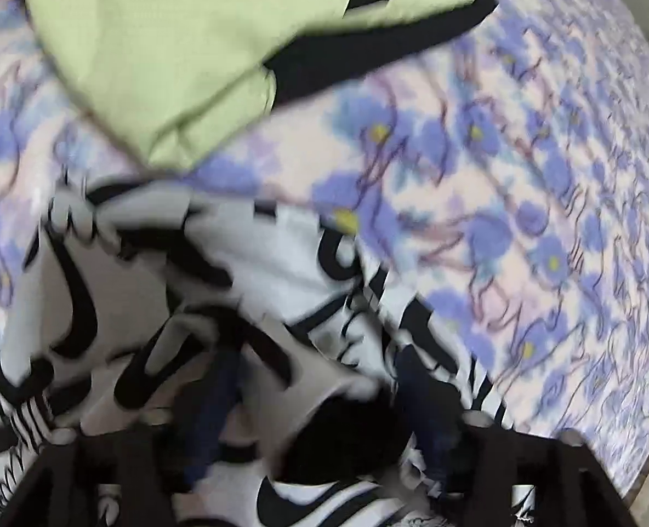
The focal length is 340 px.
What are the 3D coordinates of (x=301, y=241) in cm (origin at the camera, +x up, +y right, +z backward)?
(1.0, -1.0, -15.0)

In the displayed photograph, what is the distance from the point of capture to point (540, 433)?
21.6 centimetres

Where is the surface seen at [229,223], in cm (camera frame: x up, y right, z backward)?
(1.7, -4.1, -14.1)

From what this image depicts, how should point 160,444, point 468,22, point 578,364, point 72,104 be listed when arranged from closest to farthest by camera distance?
point 160,444, point 72,104, point 468,22, point 578,364

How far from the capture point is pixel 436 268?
180 mm

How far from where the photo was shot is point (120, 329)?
5.03 inches

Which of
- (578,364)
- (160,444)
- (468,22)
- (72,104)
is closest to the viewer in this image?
(160,444)

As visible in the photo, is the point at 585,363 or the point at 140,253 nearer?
the point at 140,253

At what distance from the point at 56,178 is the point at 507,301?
26.8cm

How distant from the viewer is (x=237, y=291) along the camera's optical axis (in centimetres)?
13.8

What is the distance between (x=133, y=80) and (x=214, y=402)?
0.358 feet

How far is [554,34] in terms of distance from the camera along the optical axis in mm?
249

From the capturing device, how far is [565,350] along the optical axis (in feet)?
0.723

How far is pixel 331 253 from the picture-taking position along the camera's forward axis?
15.3cm

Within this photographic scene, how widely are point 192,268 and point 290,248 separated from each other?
4.3 cm

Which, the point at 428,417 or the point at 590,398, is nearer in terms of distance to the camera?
the point at 428,417

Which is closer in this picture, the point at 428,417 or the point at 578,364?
the point at 428,417

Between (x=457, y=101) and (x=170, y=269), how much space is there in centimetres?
19.3

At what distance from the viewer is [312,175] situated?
15.9 cm

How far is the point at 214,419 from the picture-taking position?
0.076 meters

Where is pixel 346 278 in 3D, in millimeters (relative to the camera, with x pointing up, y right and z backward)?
(-7, 10, -153)

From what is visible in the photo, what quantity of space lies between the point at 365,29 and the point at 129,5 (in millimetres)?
114

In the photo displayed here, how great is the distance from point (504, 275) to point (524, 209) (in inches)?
2.03
